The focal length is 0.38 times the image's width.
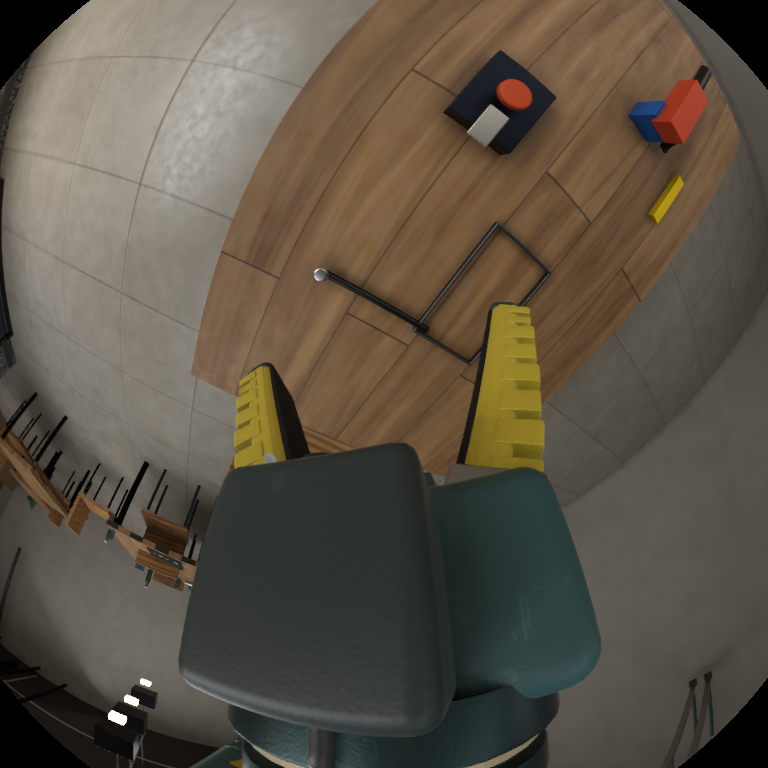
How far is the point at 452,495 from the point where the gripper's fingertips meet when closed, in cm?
9.9

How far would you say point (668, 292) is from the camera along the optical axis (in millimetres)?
1099

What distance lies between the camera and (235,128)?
2.294 feet

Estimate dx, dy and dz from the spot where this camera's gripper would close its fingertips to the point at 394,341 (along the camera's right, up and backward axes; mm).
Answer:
(19, 57, -345)

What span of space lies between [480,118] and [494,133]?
25 mm

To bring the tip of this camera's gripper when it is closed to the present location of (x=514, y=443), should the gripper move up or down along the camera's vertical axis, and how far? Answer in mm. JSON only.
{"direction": "down", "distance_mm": 29}

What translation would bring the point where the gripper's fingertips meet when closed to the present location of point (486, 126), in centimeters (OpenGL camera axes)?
(12.0, 28.5, -8.8)

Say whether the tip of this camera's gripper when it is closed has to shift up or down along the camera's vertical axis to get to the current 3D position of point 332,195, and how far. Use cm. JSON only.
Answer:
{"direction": "up", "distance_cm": 24.3}

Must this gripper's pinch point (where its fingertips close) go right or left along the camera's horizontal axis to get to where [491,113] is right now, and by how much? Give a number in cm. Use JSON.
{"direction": "right", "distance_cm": 12.6}

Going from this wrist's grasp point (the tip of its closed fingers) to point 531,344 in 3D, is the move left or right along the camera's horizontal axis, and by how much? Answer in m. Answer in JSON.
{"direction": "right", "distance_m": 0.053}

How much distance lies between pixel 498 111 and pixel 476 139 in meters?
0.051

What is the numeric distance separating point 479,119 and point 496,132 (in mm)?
26

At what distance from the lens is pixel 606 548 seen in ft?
6.389

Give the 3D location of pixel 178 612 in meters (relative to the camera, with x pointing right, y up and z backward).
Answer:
(-3.884, -4.319, -3.299)

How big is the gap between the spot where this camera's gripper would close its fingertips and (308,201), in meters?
0.326

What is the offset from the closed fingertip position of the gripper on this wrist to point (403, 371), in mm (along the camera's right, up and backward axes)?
(36, 9, -384)

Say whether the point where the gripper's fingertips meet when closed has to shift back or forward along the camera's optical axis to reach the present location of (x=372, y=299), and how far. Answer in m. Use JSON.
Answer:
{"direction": "forward", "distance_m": 0.281}

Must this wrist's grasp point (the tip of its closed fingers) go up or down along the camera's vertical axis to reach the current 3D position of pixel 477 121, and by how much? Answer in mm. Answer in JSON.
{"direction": "up", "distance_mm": 289}

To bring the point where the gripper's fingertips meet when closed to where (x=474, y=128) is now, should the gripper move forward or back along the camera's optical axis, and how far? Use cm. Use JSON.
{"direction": "forward", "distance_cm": 9.1}

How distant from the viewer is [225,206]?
2.955 ft
